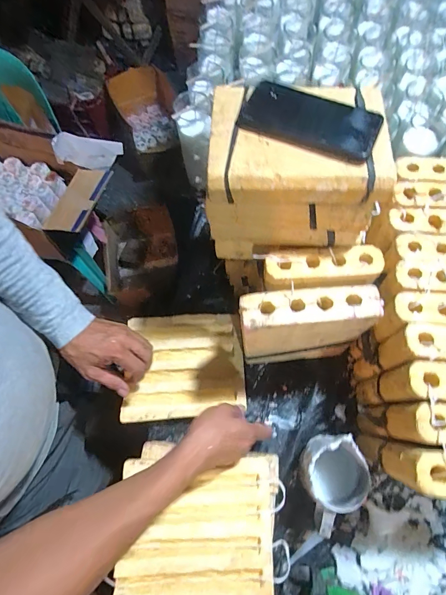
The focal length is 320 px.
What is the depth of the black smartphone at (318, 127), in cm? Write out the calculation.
Edge pixels: (245, 100), (375, 143)
Actual size across the view ≈ 16.0 cm
Size in the image = √((375 − 245)² + (143 − 100)²) = 137 px
Distance from the camera = focal length × actual size ÷ size in the image = 320 × 16.0 ÷ 137 = 37.4 cm
